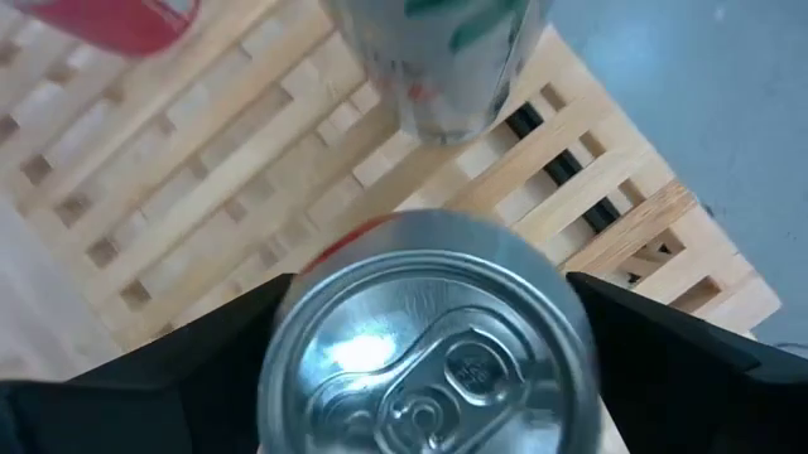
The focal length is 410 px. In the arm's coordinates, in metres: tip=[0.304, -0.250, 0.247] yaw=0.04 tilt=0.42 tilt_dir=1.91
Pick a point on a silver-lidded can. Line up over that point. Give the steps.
Silver-lidded can: pixel (429, 341)
Where the gripper would land: (440, 292)
Gap right in the image ≈ 0.000 m
Gap up in the image ≈ -0.003 m
Image right, in the arm's axes = (cos(yaw), sin(yaw)) = (cos(0.04), sin(0.04)) = (0.999, 0.040)
Image up, in the arm's axes = (-sin(yaw), cos(yaw)) = (-0.040, 0.999)
Move = gap right · image right + gap up · image up = 0.000 · (0.999, 0.040) + (-0.003) · (-0.040, 0.999) = (0.000, -0.003) m
New position = tip + move = (0.304, -0.250) + (0.000, -0.003) = (0.304, -0.253) m
Distance to move = √(0.000² + (-0.003)²) = 0.003 m
Lined up before moving (within 0.02 m)? 0.003 < 0.02, so yes
